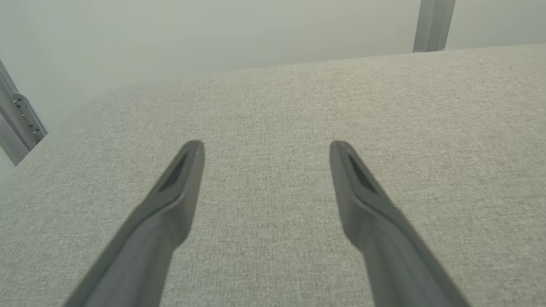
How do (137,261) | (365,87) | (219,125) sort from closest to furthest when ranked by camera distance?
(137,261) < (219,125) < (365,87)

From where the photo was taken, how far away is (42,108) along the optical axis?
786 mm

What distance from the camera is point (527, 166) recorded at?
23.6 cm

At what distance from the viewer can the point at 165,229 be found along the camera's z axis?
0.077m

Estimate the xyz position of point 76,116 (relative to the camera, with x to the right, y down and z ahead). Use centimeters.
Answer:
(-25.3, -4.7, 39.1)

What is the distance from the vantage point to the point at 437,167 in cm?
24.3

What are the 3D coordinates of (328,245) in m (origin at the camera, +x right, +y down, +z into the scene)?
(0.034, 0.057, 0.203)

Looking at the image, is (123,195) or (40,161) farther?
(40,161)

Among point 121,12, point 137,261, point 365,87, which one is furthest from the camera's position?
point 121,12

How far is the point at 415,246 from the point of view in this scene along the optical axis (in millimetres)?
72

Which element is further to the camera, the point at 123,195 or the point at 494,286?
the point at 123,195

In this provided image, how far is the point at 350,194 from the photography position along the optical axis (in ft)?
0.289

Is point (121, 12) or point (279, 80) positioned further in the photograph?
point (121, 12)

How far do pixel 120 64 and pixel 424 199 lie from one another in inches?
28.41

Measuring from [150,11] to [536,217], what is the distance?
0.703 meters

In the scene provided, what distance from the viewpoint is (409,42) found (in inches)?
28.22

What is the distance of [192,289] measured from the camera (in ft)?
0.624

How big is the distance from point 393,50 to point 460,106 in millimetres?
479

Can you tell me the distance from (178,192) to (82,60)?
0.791 meters

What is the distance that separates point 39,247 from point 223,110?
7.89 inches

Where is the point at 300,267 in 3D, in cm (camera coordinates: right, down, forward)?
(1.6, 6.7, 19.4)

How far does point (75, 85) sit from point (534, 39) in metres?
1.084

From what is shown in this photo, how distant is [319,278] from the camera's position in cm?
18.9
